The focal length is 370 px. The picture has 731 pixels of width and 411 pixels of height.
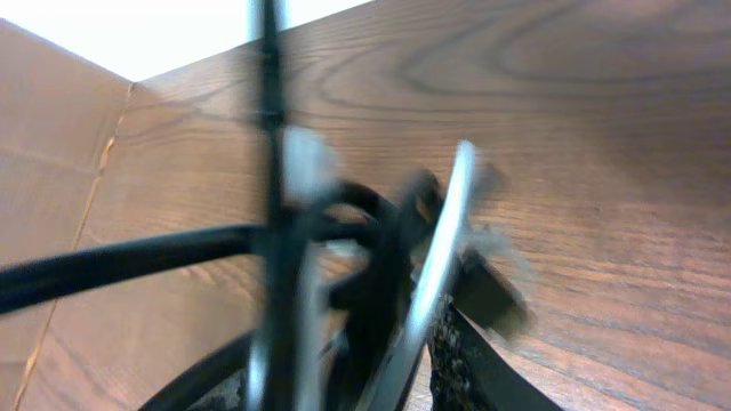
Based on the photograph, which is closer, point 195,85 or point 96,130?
point 195,85

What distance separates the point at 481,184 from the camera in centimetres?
28.4

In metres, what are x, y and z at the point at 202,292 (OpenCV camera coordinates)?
(-0.196, 0.110, 0.455)

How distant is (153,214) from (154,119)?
20.9cm

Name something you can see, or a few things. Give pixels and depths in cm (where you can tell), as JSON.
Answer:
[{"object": "white cord", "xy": [444, 239]}, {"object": "cardboard wall", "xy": [57, 195], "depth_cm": 73.5}]

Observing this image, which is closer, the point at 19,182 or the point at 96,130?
the point at 19,182

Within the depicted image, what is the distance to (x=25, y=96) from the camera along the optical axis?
0.68 metres

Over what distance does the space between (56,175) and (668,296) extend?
3.103 ft

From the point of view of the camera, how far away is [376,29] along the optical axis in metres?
0.40

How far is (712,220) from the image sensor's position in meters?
0.20

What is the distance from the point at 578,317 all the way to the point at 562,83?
0.537 ft

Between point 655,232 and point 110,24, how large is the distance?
777mm

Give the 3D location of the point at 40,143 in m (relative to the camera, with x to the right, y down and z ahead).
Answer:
(-0.618, -0.116, 0.705)

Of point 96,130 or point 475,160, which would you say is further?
point 96,130

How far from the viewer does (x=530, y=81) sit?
0.28 metres

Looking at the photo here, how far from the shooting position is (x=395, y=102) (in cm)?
35.6

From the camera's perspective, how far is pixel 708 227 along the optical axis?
0.661 feet

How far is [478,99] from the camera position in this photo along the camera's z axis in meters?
0.31
